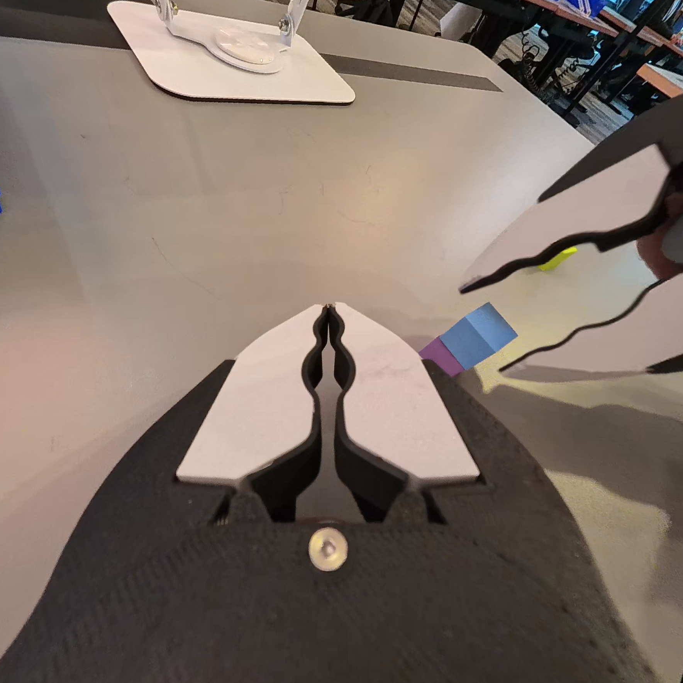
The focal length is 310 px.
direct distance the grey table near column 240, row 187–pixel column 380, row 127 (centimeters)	21
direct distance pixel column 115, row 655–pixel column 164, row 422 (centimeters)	4
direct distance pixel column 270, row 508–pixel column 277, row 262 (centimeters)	17
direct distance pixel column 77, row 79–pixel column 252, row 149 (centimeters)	14
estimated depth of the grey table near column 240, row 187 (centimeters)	23
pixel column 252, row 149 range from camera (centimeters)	26
